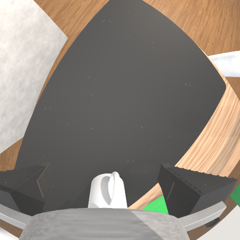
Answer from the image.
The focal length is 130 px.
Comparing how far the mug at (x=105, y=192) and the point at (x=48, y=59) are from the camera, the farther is the point at (x=48, y=59).
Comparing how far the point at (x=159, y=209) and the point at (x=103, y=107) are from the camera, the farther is the point at (x=159, y=209).
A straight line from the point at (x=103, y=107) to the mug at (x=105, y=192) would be 14.2 centimeters long.
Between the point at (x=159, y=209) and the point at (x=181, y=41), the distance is 40.8 centimeters.
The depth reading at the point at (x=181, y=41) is 18.1 centimeters.
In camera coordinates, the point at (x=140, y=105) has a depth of 20.5 centimeters.
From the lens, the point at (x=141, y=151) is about 22.8 centimeters away.
